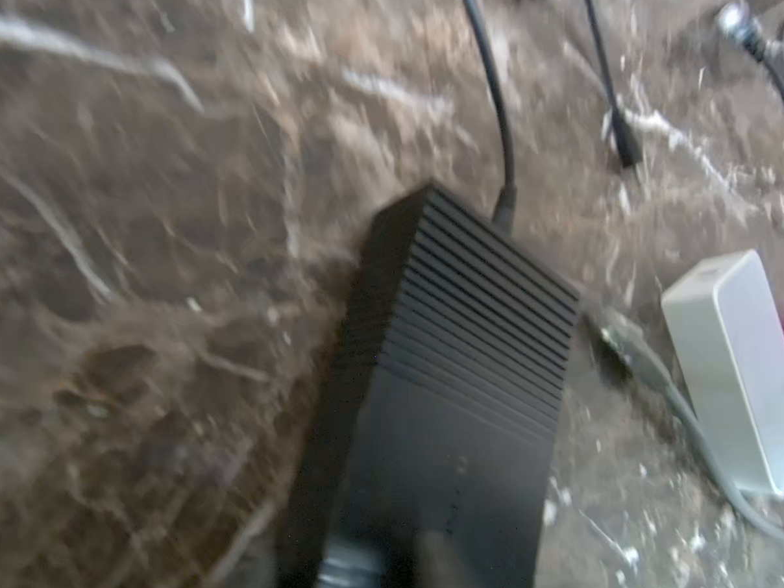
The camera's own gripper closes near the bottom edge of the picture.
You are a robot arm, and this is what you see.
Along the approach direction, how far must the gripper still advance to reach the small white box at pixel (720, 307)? Approximately 12.1 cm.
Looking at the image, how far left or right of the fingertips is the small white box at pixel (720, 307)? From here, 18.0 cm to the right.
